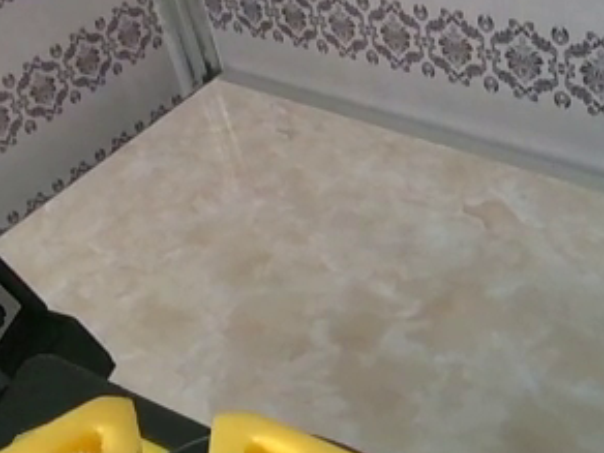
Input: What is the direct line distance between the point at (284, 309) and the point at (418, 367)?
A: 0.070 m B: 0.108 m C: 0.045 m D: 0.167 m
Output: B: 0.108 m
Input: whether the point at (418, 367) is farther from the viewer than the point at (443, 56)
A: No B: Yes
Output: A: No
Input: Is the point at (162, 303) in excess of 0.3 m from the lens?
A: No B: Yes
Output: B: Yes
